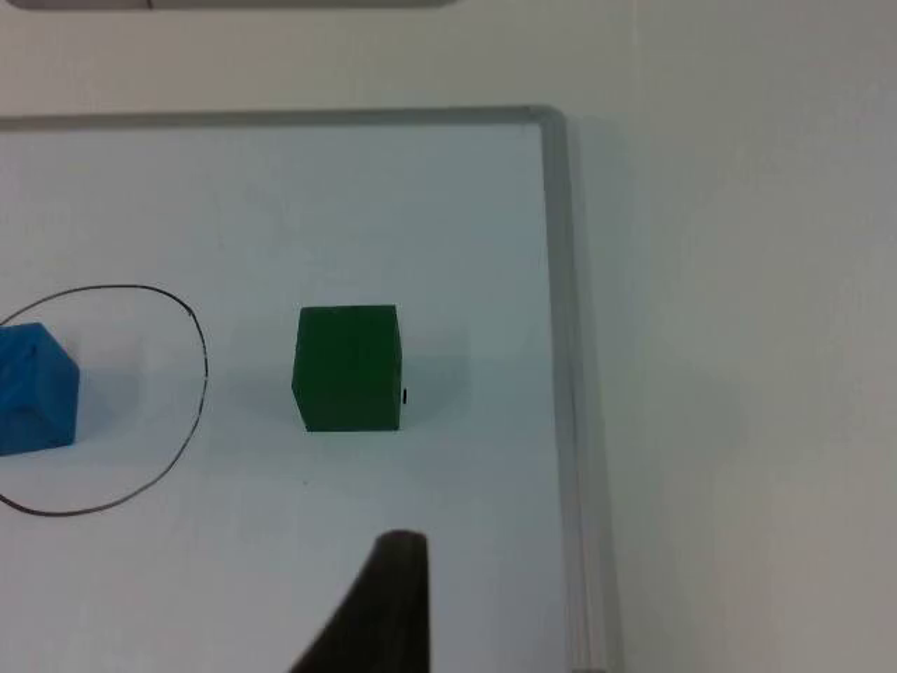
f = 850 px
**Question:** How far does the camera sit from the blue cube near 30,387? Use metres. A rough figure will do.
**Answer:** Its depth is about 0.42 m.

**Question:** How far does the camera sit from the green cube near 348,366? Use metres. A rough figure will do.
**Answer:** Its depth is about 0.41 m.

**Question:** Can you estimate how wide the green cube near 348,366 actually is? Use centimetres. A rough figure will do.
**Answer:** 5 cm or so.

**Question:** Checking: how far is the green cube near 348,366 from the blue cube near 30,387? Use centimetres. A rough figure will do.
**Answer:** Estimated: 15 cm.

